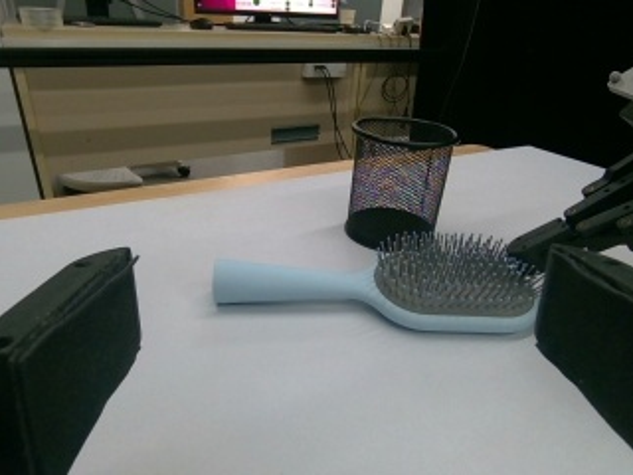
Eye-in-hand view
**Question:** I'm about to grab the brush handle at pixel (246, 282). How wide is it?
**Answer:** Probably around 0.022 m.

